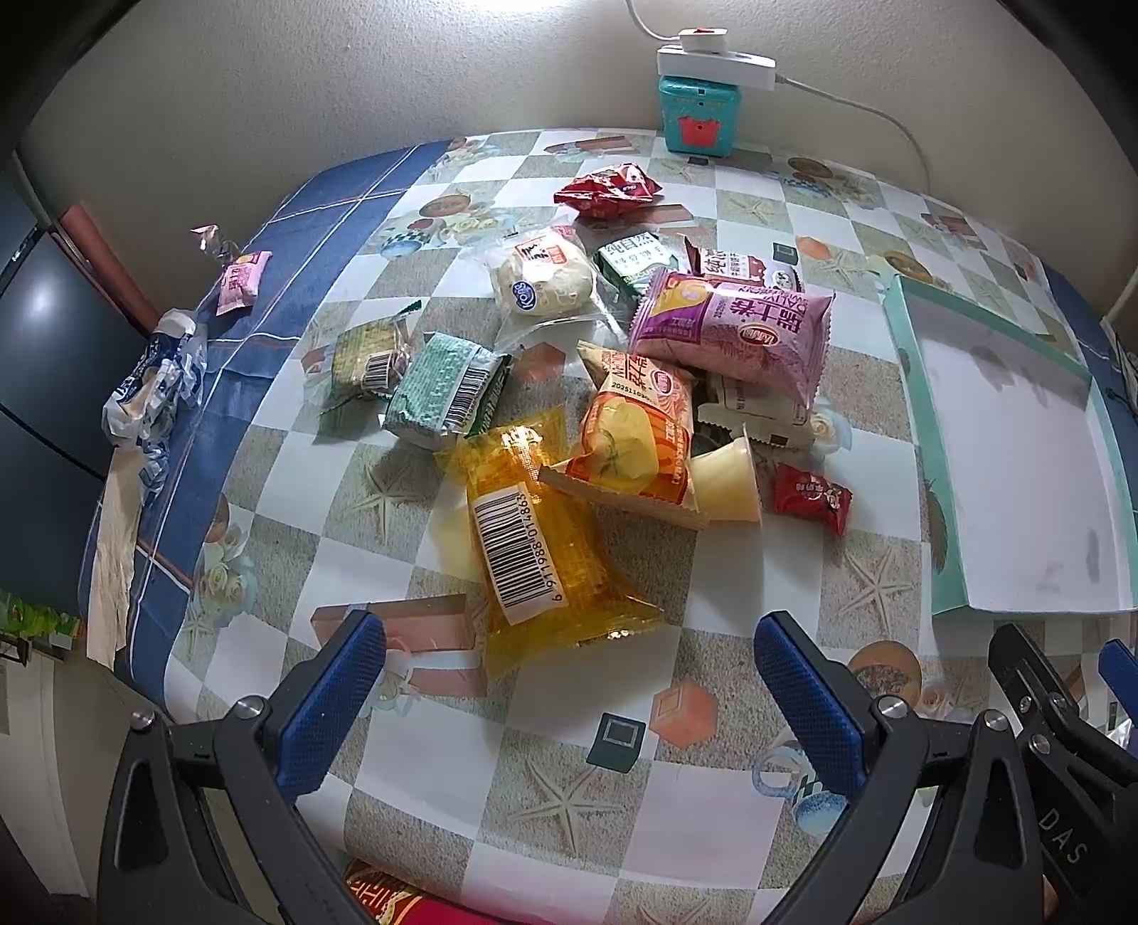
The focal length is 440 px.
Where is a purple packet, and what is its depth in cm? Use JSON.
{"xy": [740, 330], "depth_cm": 17.6}
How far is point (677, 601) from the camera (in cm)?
18.6
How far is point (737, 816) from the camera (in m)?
0.141
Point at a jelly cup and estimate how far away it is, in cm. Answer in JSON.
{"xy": [725, 480], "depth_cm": 17.2}
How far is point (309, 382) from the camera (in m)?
0.270
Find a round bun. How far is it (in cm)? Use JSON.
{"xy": [543, 278], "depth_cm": 22.6}
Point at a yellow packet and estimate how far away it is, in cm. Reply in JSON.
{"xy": [540, 540], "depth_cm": 16.5}
